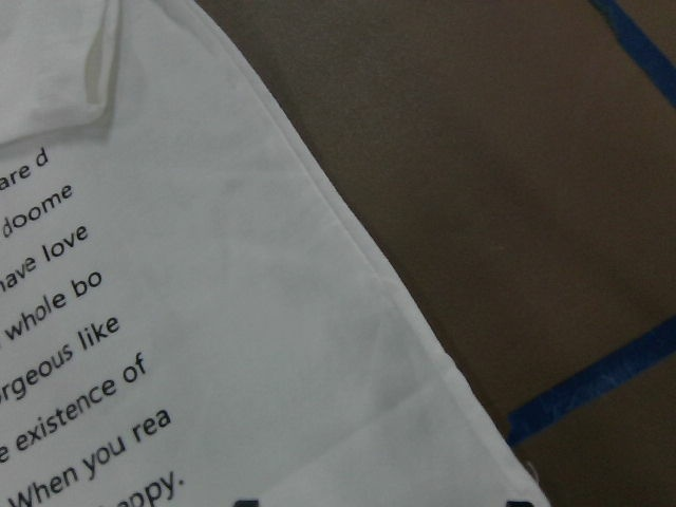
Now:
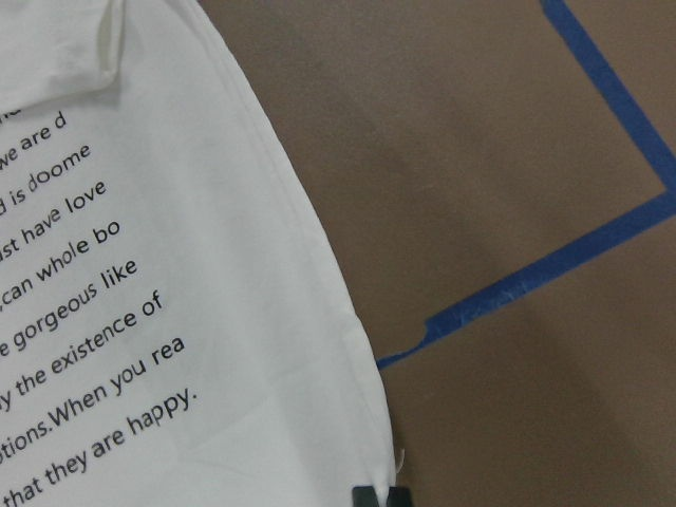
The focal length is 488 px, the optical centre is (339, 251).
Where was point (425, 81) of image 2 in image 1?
[483, 129]
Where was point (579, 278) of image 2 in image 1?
out of view
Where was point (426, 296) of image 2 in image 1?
[507, 384]
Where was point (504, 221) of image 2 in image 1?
[594, 289]
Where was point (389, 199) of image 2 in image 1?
[452, 266]
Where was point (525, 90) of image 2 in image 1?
[603, 135]
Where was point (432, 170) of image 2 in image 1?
[501, 231]
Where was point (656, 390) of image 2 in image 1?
out of view
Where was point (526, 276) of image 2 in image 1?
[628, 356]
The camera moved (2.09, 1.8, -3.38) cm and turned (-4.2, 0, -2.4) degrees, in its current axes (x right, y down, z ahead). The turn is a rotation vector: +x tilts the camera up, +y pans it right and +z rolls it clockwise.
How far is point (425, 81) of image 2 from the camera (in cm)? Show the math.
Same point in image 1: (483, 129)
Lens distortion: small
Without the rotation = (483, 129) rotated by (4.2, 0, 2.4) degrees = (492, 97)
Disparity in x = 492 − 425 = 67 px
Pixels from centre = 492 − 339 = 153 px
Depth = (focal length × move right − pixels from centre × move ahead) ÷ disparity = (488 × 2.09 − 153 × (-3.38)) ÷ 67 = (1019.92 − (-517.14)) ÷ 67 = 1537.06 ÷ 67 = 22.9 cm
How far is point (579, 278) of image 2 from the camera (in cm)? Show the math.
Same point in image 1: out of view, so can't triangulate
Depth ≈ 20.3 cm
